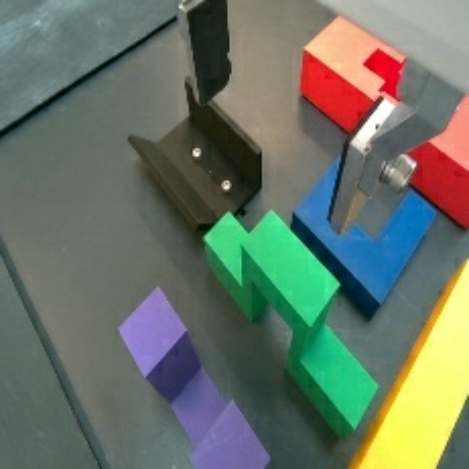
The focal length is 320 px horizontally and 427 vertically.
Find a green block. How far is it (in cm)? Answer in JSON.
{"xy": [336, 382], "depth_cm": 22.7}
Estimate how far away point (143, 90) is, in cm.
42.6
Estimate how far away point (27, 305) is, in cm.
30.0
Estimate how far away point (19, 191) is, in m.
0.36
